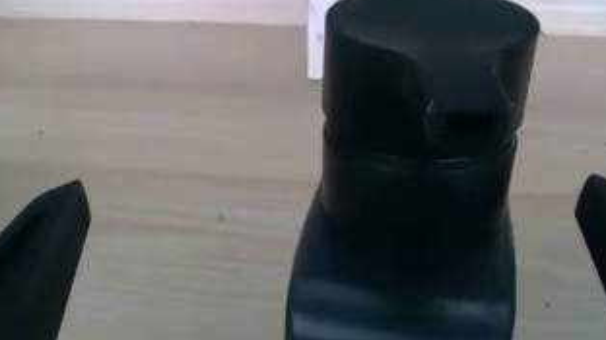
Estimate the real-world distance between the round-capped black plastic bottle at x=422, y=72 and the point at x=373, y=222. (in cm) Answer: 2.5 cm.
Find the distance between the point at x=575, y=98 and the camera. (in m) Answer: 0.382 m.
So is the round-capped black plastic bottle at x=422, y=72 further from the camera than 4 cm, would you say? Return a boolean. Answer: True
